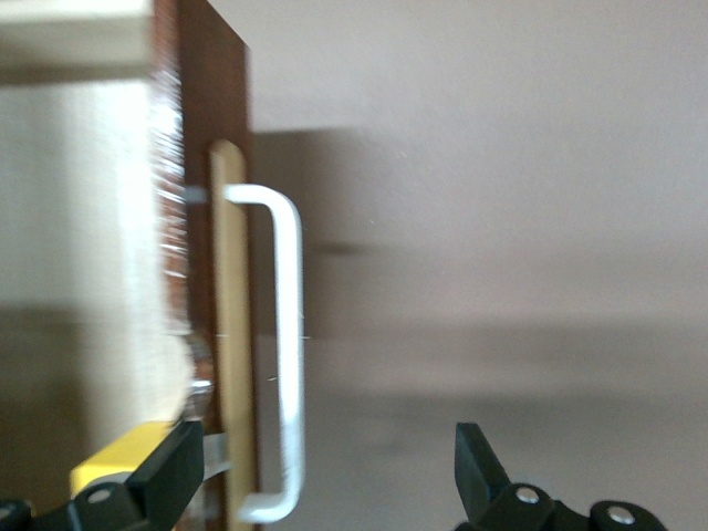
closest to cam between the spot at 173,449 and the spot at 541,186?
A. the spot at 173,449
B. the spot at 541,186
A

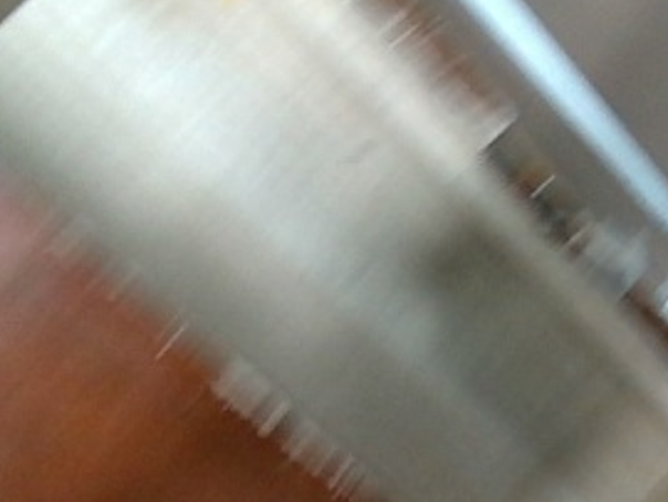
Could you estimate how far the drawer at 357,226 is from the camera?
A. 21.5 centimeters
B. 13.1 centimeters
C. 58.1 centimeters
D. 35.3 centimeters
D

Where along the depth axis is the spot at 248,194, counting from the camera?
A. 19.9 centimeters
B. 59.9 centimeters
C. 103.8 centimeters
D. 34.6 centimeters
D

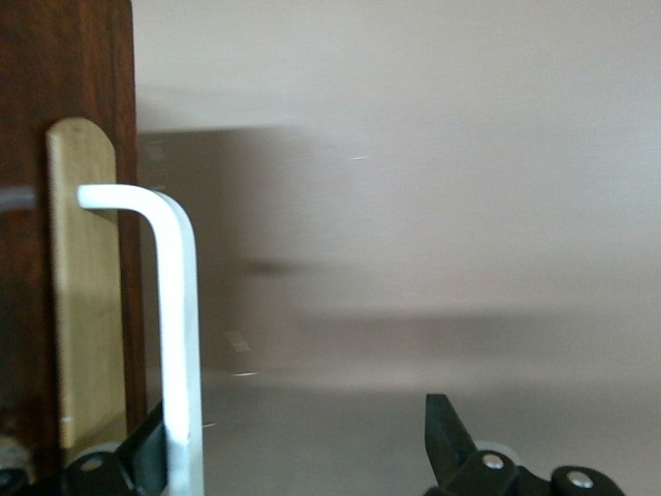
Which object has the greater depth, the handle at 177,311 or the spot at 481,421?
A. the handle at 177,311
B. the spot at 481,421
B

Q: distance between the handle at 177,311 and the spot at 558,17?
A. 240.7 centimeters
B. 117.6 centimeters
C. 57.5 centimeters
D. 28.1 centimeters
D

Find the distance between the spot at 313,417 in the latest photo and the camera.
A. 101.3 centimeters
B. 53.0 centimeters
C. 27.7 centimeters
C

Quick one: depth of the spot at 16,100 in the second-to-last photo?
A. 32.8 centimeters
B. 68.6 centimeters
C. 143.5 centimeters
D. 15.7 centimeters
A

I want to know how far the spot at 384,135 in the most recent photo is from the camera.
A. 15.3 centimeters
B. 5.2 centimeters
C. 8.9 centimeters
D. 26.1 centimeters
D

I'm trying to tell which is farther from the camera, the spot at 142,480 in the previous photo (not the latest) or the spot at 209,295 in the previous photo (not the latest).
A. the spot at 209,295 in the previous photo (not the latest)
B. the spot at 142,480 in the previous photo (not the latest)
A

